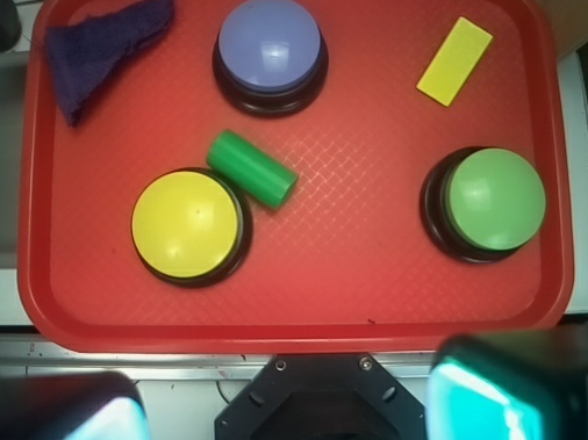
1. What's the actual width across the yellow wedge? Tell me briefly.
Roughly 3.1 cm.
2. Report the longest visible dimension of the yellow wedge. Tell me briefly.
6.5 cm.
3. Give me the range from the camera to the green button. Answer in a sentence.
It's about 25.3 cm away.
